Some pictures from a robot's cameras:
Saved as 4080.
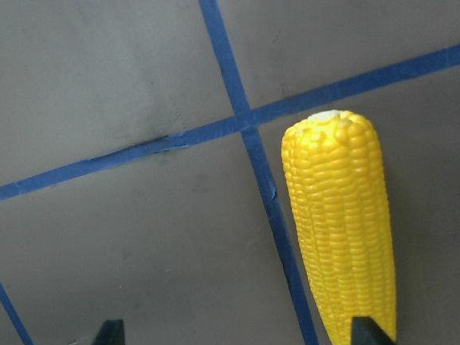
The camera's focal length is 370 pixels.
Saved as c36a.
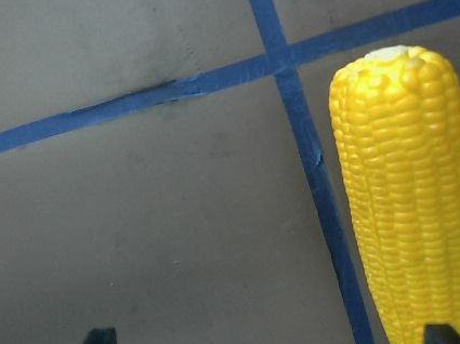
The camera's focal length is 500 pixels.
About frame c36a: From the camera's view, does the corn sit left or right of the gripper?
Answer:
Right.
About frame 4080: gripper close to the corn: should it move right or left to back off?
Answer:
Left.
